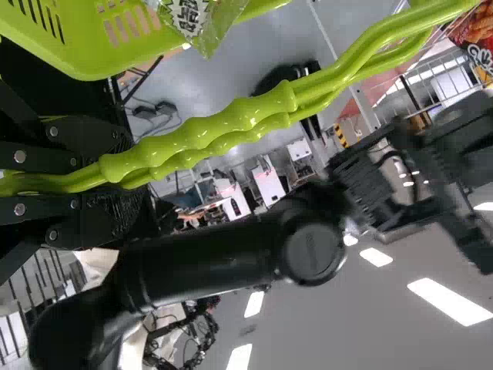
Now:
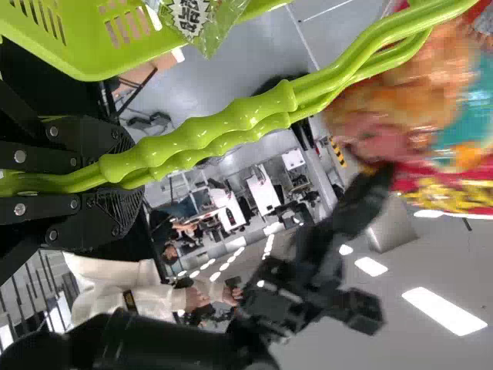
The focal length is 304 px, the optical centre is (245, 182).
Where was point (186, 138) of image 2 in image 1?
moved
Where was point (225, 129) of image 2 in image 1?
moved
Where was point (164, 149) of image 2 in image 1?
moved
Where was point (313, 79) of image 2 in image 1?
moved
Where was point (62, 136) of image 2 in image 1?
on the gripper
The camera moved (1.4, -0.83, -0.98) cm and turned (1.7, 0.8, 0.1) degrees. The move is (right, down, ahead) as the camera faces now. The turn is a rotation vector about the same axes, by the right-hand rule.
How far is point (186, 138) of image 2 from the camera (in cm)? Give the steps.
Same point in image 1: it moved, so can't triangulate
Depth by eye ≈ 14.7 cm
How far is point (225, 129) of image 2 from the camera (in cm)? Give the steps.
Same point in image 1: it moved, so can't triangulate
Depth by eye ≈ 14.8 cm
